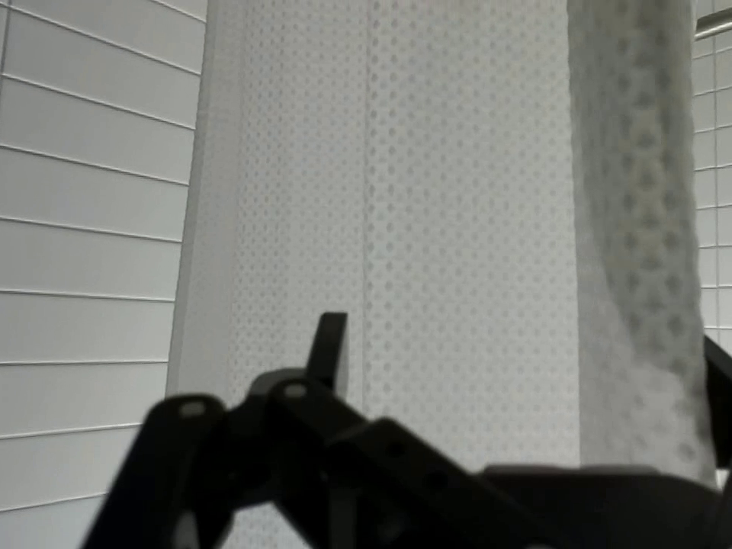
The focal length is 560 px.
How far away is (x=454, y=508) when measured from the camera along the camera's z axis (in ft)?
0.25

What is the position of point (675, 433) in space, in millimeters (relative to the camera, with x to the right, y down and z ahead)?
(72, 37, 126)

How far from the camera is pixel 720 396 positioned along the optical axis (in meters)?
0.12

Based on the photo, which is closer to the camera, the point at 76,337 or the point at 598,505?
the point at 598,505

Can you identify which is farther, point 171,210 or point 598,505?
point 171,210

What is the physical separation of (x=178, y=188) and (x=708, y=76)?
97.4 centimetres

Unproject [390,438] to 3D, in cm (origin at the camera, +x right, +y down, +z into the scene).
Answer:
(0.4, 2.7, 9.1)

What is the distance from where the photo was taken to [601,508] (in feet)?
0.28

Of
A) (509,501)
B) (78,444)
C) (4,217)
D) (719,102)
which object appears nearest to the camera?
(509,501)

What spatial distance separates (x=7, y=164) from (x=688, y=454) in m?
0.65

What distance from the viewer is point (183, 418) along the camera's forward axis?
0.10 metres

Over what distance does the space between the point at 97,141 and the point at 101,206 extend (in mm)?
72

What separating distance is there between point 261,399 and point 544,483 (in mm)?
59

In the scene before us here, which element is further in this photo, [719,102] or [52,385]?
[719,102]

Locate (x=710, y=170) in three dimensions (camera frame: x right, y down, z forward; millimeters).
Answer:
(642, -195, 1008)

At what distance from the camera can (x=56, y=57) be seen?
61.7 cm

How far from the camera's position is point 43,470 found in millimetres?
618

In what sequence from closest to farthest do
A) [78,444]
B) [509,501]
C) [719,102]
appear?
[509,501] → [78,444] → [719,102]

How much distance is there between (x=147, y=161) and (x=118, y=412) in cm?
29.5

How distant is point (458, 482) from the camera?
82 mm

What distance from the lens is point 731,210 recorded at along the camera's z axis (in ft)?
3.19

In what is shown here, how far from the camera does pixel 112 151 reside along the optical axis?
0.65 m
